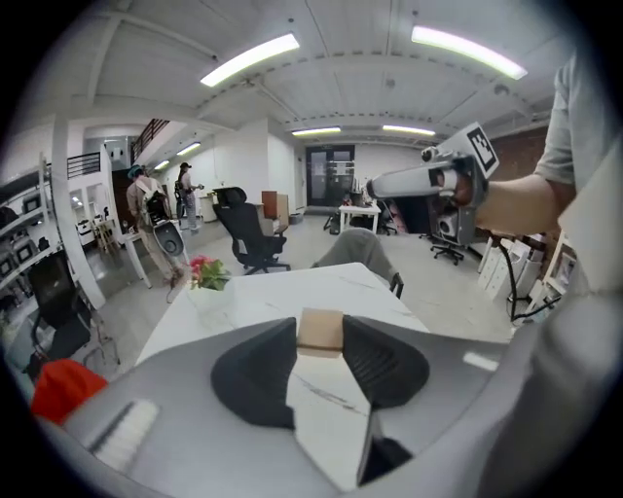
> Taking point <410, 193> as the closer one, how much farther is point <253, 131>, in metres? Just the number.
2.75
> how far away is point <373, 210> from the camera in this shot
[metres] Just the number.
2.04
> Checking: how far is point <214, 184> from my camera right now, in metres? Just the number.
3.64
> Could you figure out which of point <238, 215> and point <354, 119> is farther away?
point <354, 119>
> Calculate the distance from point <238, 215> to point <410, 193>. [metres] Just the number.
1.33
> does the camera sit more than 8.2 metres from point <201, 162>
no
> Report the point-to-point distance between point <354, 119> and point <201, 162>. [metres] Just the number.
4.54
